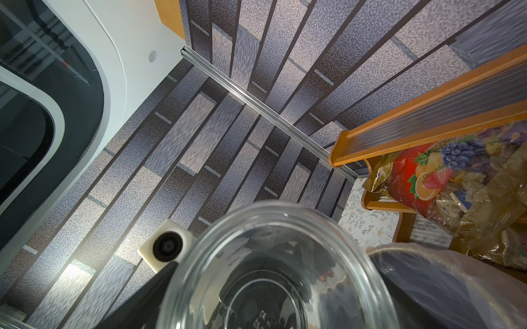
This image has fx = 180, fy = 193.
(1) how far do I still have to push forward to be even with the fruit-print bag at [460, 178]
[centimeters] Number only.
Solution: 18.7
(2) If you want to line up with the fruit-print bag at [460, 178], is it a left or a right move?
Solution: right
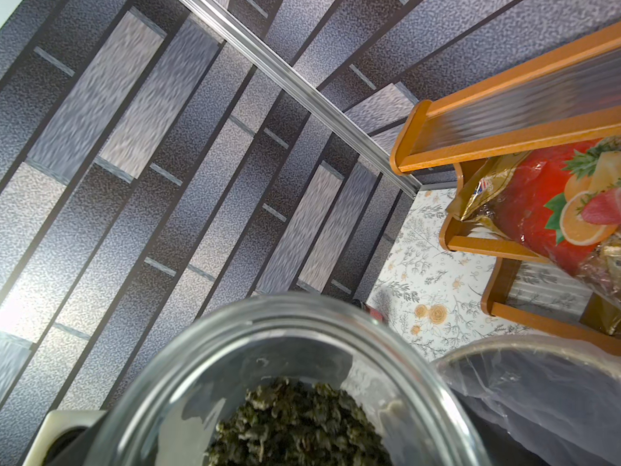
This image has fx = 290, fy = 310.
(3) how far do I still have to push forward to be even with the fruit-print bag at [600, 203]
[centimeters] Number only.
Solution: 18.3
(4) If you want to line up with the fruit-print bag, is it a left or a right move?
Solution: right
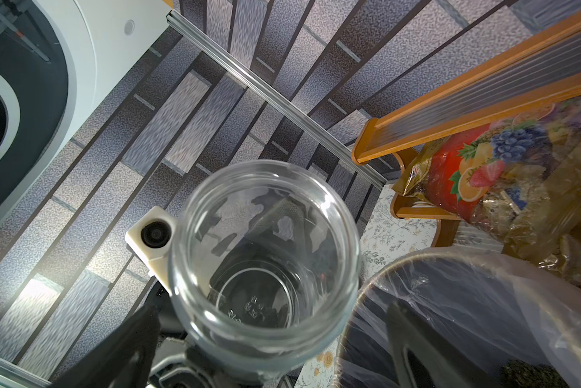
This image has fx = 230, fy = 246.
(5) how far do I still have to push forward to be even with the fruit-print bag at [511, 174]
[centimeters] Number only.
Solution: 20.6
(6) If you want to line up with the fruit-print bag, is it a left or a right move?
Solution: right
